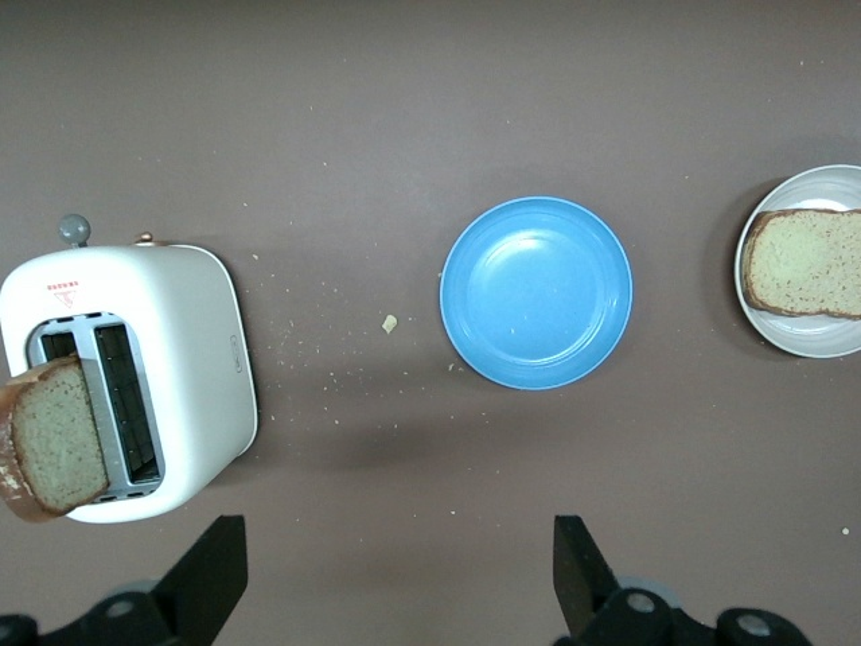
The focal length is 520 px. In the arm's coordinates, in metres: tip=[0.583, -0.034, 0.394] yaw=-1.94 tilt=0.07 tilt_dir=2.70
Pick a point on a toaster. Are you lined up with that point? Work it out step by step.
Toaster: pixel (144, 310)
Going straight down, the gripper lands at: (427, 329)
Offset right in the picture ~ -0.211 m
Offset up in the picture ~ 0.045 m
Picture right, in the arm's axes = (cos(yaw), sin(yaw)) = (cos(-1.94), sin(-1.94)) = (-0.361, -0.933)
Picture up, in the arm's axes = (-sin(yaw), cos(yaw)) = (0.933, -0.361)
Move = offset right * picture right + offset up * picture up = -0.211 * (-0.361, -0.933) + 0.045 * (0.933, -0.361) = (0.118, 0.181) m
Goal = tip + move = (0.583, -0.034) + (0.118, 0.181) = (0.701, 0.147) m
Distance to move = sqrt(0.118**2 + 0.181**2) = 0.216 m
Lined up (within 0.02 m)? 0.216 >= 0.02, so no
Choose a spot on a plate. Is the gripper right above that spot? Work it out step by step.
Plate: pixel (536, 288)
Going straight down, the gripper lands at: (427, 329)
Offset right in the picture ~ 0.116 m
Offset up in the picture ~ 0.042 m
Picture right, in the arm's axes = (cos(yaw), sin(yaw)) = (cos(-1.94), sin(-1.94)) = (-0.361, -0.933)
Picture up, in the arm's axes = (-sin(yaw), cos(yaw)) = (0.933, -0.361)
Move = offset right * picture right + offset up * picture up = 0.116 * (-0.361, -0.933) + 0.042 * (0.933, -0.361) = (-0.003, -0.123) m
Goal = tip + move = (0.583, -0.034) + (-0.003, -0.123) = (0.580, -0.157) m
Distance to move = sqrt((-0.003)**2 + (-0.123)**2) = 0.123 m
Lined up (within 0.02 m)? 0.123 >= 0.02, so no
